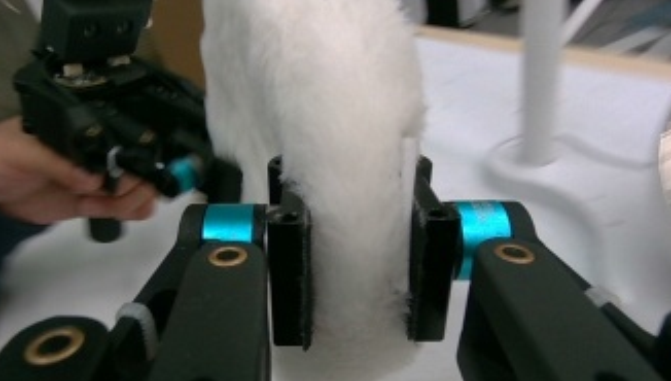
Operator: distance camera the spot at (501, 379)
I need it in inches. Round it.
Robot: 3 in
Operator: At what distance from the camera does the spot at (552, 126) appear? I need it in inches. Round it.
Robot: 11 in
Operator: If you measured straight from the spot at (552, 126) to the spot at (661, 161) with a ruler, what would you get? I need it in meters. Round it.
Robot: 0.11 m
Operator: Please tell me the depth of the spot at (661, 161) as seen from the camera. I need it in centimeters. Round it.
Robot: 16 cm
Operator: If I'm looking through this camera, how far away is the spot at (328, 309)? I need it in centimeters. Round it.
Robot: 10 cm
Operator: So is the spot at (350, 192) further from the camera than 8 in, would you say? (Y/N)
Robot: N
